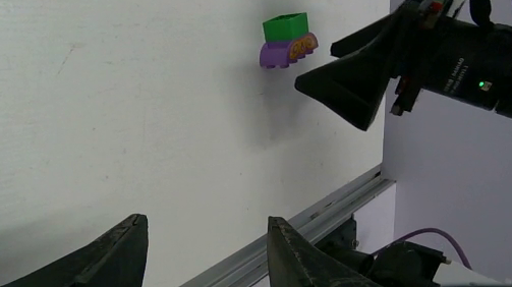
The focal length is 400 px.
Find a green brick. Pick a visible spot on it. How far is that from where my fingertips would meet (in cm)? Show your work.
Where the fingertips would meet: pixel (206, 225), depth ≈ 14.9 cm
Green brick: pixel (285, 27), depth ≈ 38.0 cm
Ahead = object depth − fingertip depth = 38.0 − 14.9 = 23.1 cm
Right of the fingertips ≈ 6.7 cm
Down from the fingertips ≈ -16.2 cm
Total distance = √(ahead² + right² + down²) = √(23.1² + 6.7² + (-16.2)²) = 29.0 cm
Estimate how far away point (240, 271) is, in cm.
43.4
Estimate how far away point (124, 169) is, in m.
0.30
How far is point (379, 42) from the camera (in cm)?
29.0
